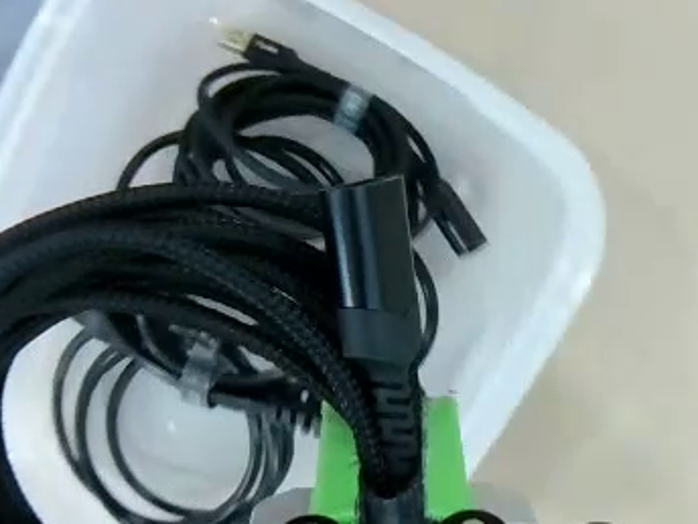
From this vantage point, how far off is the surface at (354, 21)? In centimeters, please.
roughly 22.3 cm
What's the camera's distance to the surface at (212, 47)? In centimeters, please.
roughly 32.7 cm
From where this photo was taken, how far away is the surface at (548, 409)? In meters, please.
roughly 0.370 m
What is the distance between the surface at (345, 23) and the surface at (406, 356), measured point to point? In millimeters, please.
roughly 133 mm
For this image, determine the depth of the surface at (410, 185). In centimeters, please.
roughly 30.2 cm
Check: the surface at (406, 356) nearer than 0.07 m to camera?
no
